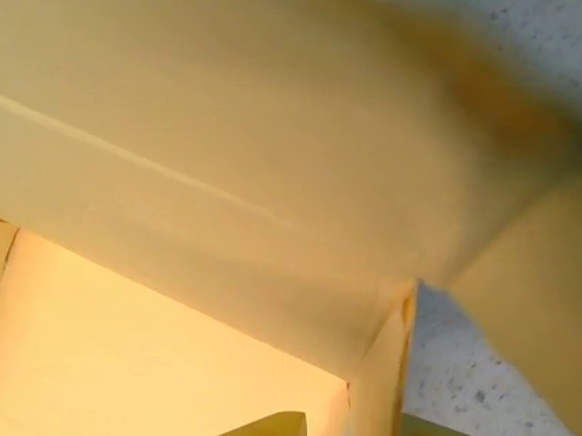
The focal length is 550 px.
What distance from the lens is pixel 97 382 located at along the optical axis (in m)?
0.21

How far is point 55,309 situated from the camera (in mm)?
219

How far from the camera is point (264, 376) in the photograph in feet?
0.65

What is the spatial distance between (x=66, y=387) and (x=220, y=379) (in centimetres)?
6.0

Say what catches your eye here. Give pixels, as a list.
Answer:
- upright side wall [375, 370]

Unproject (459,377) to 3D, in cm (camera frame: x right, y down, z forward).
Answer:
(6.4, 6.1, 20.2)

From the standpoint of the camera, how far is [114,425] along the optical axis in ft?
0.67

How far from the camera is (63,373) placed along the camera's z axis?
213 mm

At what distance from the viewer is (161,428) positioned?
0.20m

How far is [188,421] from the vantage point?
20.0cm

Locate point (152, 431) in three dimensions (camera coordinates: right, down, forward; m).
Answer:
(-0.051, 0.078, 0.202)

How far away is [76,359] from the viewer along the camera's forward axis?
0.21 m

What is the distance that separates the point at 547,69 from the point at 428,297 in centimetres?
11.3
